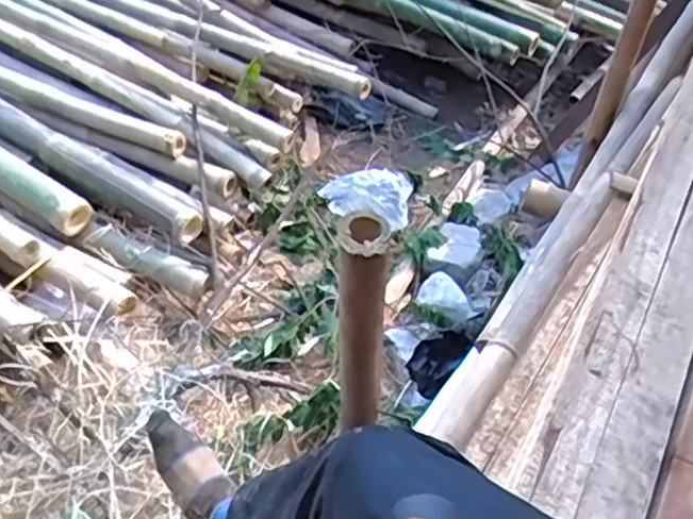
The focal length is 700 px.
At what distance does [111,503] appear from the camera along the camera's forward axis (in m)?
1.23

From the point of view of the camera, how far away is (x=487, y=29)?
78.84 inches

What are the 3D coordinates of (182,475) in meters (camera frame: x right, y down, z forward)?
(-0.192, 0.254, 0.822)

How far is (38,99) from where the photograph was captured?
1.79 meters

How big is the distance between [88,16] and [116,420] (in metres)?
1.32

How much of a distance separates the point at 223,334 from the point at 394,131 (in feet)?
3.01

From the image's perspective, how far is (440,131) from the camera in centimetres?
214.3

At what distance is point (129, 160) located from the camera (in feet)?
5.70

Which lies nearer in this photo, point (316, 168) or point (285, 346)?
point (285, 346)

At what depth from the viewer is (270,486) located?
2.216ft

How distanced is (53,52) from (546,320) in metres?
1.62

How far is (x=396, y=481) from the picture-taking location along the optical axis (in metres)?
0.47

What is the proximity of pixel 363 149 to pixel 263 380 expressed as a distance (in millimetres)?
925

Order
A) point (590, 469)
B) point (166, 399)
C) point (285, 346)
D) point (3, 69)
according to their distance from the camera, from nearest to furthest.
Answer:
point (590, 469) < point (166, 399) < point (285, 346) < point (3, 69)

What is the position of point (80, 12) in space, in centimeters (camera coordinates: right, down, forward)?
(-77.1, -71.7, 202.9)

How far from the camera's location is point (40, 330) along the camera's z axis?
131.7 centimetres

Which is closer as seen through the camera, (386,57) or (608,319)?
(608,319)

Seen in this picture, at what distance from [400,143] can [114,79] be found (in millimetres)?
835

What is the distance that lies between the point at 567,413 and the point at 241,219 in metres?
1.30

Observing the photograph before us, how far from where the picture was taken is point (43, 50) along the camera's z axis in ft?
6.25

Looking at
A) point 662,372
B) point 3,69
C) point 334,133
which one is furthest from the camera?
point 334,133

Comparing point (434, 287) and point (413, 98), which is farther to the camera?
point (413, 98)

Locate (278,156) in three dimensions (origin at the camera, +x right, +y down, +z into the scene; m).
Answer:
(-0.170, -0.256, 1.744)
